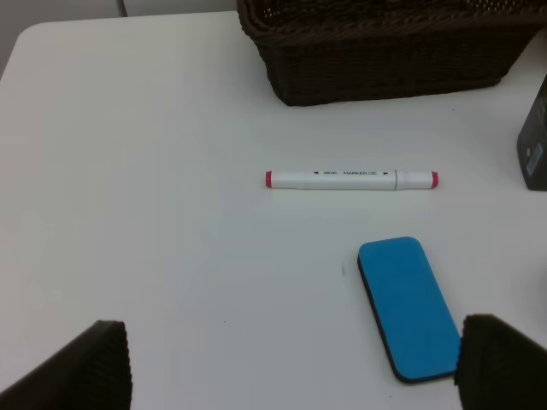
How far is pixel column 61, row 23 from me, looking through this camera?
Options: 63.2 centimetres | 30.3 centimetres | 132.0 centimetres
63.2 centimetres
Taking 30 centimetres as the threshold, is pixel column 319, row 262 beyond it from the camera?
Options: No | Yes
Yes
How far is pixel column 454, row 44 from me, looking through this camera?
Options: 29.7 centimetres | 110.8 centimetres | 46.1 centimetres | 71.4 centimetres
46.1 centimetres
